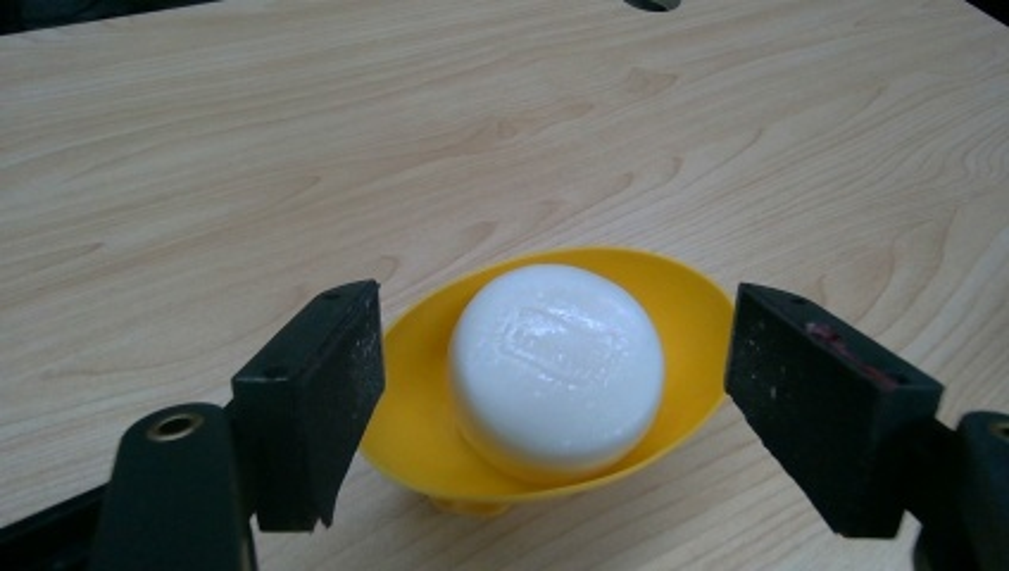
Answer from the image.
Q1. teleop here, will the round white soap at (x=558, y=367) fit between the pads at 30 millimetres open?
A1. No.

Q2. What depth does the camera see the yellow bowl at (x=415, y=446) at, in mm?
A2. 158 millimetres.

